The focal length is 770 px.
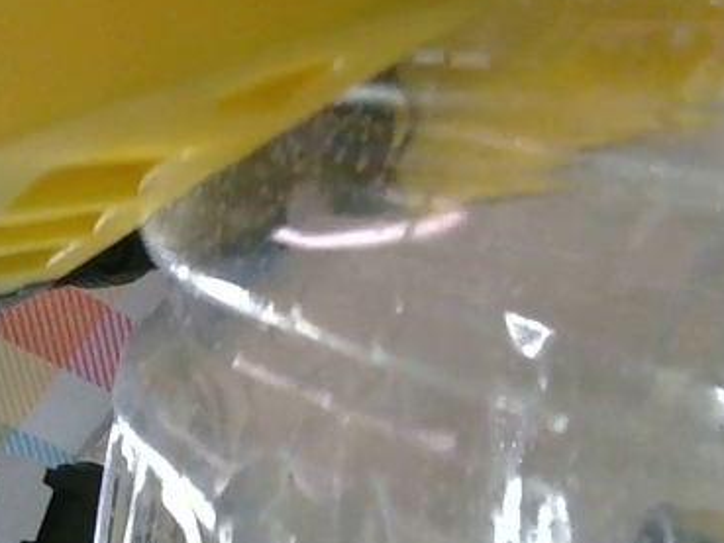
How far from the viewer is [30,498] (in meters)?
0.455

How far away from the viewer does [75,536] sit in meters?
0.465

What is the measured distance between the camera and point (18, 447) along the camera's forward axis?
794mm

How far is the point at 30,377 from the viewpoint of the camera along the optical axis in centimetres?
76.7

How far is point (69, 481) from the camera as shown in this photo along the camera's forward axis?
1.565ft

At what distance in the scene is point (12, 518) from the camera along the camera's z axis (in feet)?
1.460

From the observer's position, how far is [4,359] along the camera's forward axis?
746 millimetres
